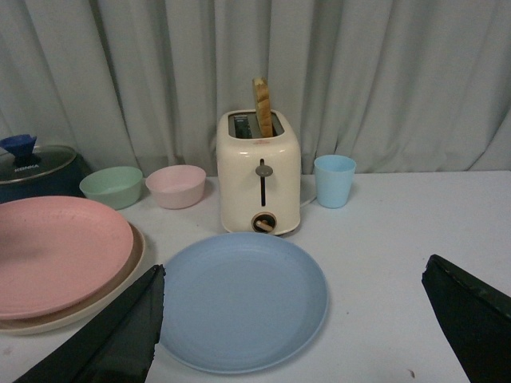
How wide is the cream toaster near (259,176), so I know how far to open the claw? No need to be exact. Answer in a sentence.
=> In reality, the cream toaster near (259,176) is 12 centimetres wide.
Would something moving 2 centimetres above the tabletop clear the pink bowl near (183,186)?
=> Nope.
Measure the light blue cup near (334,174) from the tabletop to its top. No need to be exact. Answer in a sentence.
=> The light blue cup near (334,174) stands 8 centimetres high.
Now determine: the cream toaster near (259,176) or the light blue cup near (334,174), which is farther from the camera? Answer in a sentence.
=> In this photo, of the cream toaster near (259,176) and the light blue cup near (334,174), the more distant one is the light blue cup.
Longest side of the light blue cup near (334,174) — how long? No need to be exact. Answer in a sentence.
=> The real-world length of the light blue cup near (334,174) comes to approximately 10 centimetres.
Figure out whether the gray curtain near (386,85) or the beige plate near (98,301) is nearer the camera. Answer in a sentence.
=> Comparing how far the beige plate near (98,301) and the gray curtain near (386,85) are from the camera, the nearer is the beige plate.
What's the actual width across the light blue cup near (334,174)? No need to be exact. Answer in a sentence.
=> The real width of the light blue cup near (334,174) is roughly 7 centimetres.
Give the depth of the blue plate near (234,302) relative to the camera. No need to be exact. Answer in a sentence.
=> The depth at the blue plate near (234,302) is 41 centimetres.
